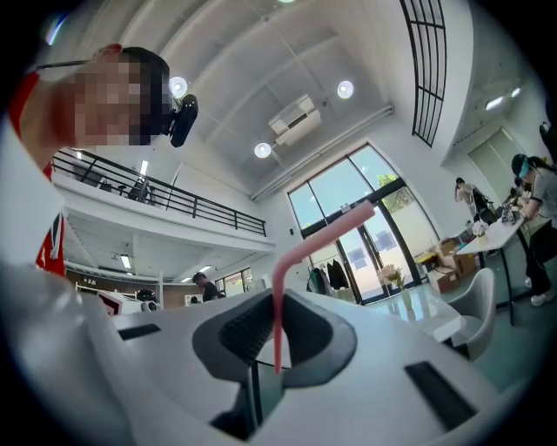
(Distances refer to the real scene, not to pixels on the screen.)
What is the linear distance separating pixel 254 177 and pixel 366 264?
5.35 metres

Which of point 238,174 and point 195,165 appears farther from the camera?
point 238,174

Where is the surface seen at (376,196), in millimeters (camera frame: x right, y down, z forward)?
(2711, -764, 3195)

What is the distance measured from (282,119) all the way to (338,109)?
2.29m

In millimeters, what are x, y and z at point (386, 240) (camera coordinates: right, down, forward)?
(2783, 459, 2873)

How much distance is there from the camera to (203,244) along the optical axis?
108.31 inches

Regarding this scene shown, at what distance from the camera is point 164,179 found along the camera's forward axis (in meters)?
3.56

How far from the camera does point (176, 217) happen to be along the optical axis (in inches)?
91.01

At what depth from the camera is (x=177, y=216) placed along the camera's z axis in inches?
91.90

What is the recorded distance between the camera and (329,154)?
402.0cm

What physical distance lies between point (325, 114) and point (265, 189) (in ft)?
11.48

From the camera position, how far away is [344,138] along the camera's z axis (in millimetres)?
3634

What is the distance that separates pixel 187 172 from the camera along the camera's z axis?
333.5 cm

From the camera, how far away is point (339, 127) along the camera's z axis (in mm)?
3831

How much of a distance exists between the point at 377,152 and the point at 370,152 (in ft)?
0.80

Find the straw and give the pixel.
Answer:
(326, 233)
